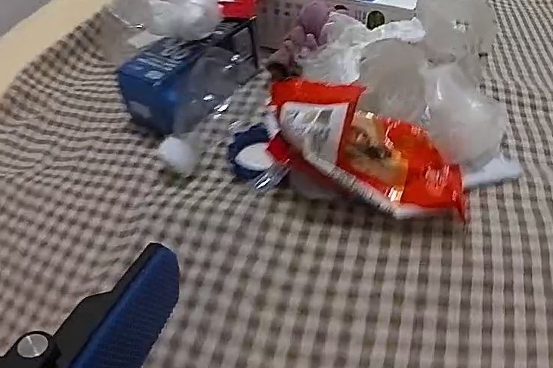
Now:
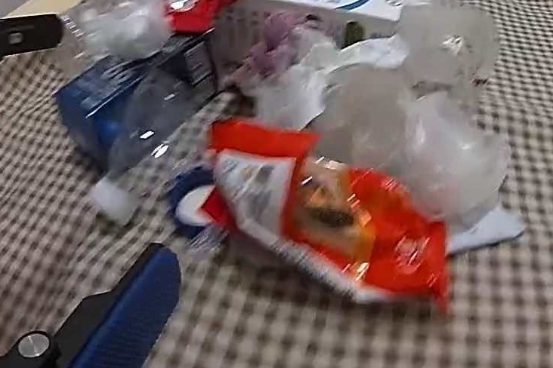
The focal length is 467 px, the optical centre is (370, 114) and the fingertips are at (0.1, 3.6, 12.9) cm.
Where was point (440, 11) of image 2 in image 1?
[448, 0]
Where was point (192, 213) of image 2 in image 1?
[253, 160]
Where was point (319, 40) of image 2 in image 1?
[351, 23]
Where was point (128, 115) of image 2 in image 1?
[191, 84]
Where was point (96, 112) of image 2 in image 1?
[160, 83]
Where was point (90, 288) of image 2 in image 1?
[161, 228]
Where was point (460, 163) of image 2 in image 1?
[470, 117]
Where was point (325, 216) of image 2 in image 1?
[370, 150]
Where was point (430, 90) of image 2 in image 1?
[443, 61]
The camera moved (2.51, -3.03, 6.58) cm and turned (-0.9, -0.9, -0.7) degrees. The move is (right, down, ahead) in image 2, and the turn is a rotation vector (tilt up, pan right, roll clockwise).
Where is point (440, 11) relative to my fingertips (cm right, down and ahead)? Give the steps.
Same point in image 1: (448, 0)
Lens distortion: too large to triangulate
Depth ≈ 30.1 cm
Right of the camera ≈ 4.6 cm
Down from the camera ≈ -6.8 cm
Offset = (right, down, depth) - fingertips = (4.6, -6.8, 30.1) - (0.1, 3.6, 12.9) = (4.5, -10.4, 17.2) cm
Between the fingers? no
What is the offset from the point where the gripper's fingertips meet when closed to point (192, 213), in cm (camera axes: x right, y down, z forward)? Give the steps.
Same point in image 1: (253, 160)
Lens distortion: too large to triangulate
Depth ≈ 26.1 cm
Right of the camera ≈ -10.7 cm
Down from the camera ≈ 6.0 cm
Offset = (right, down, depth) - fingertips = (-10.7, 6.0, 26.1) - (0.1, 3.6, 12.9) = (-10.8, 2.4, 13.2) cm
Between the fingers? no
